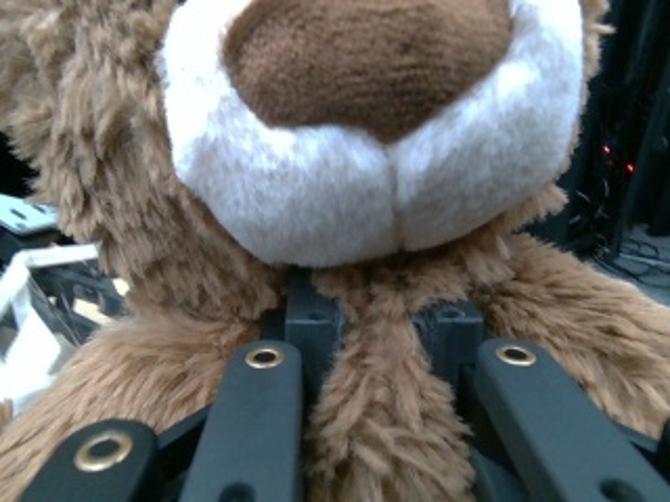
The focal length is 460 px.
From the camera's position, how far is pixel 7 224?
0.354 meters

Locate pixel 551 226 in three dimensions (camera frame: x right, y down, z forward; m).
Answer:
(0.842, -0.094, 1.782)

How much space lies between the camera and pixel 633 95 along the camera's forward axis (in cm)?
181.5

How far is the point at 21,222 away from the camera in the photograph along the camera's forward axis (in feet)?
1.200

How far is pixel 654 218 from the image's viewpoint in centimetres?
206.6

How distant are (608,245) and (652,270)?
7.79 inches

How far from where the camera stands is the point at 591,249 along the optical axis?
6.147 feet

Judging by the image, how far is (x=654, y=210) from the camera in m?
2.055

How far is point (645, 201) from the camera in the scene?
2069 millimetres

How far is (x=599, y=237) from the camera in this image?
185.5 cm

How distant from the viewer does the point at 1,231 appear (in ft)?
1.199

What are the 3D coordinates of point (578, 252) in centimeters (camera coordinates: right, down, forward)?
(97.2, 0.4, 182.7)

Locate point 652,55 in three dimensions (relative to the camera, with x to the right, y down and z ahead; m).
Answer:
(1.208, -0.747, 1.745)
